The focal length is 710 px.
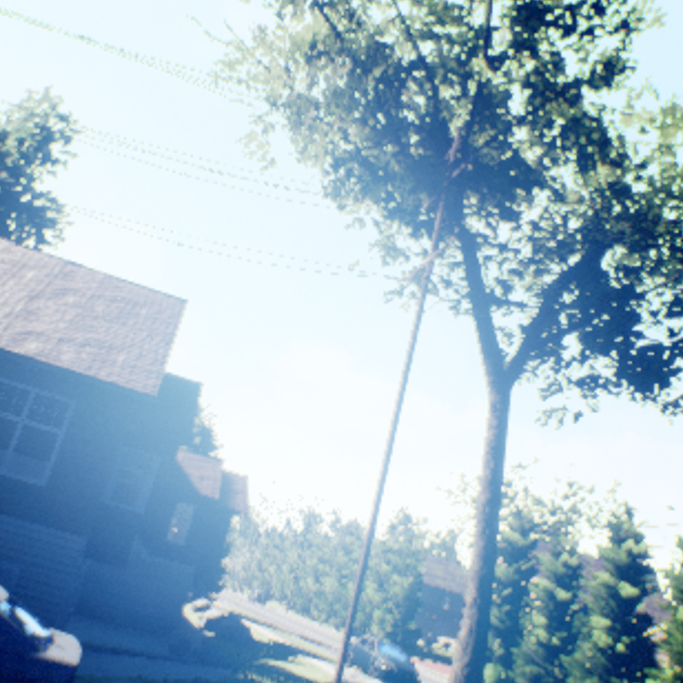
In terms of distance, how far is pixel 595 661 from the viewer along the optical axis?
127 feet

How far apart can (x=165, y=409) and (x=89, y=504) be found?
4.73 meters

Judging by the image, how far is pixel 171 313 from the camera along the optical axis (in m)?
21.3

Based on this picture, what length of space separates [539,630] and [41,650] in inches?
1546

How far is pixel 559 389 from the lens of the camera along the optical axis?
19608mm

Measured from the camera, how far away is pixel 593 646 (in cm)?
3785

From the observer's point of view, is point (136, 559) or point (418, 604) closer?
point (136, 559)

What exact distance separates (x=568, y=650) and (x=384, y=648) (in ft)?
59.1

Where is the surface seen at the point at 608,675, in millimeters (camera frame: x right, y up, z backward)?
(13609, -17310, -37472)

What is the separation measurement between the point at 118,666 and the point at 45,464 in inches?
777

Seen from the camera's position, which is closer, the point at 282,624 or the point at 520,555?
the point at 520,555

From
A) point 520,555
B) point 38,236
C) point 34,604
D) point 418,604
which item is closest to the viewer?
point 34,604

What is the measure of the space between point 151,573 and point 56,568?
20.3m

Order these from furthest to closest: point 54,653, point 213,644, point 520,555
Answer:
point 520,555 > point 213,644 > point 54,653

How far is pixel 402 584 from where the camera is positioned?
2512 inches

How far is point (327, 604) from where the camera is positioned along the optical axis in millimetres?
79248

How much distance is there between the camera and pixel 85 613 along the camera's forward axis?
32530 millimetres

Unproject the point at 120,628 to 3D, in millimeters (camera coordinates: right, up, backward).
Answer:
(-10243, -13298, -31682)

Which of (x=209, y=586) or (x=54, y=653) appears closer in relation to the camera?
(x=54, y=653)

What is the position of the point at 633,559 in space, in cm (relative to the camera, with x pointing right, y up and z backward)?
(1483, -1135, -3764)

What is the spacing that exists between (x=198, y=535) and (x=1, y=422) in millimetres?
12335

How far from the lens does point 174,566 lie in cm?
3436

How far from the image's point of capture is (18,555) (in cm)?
1480
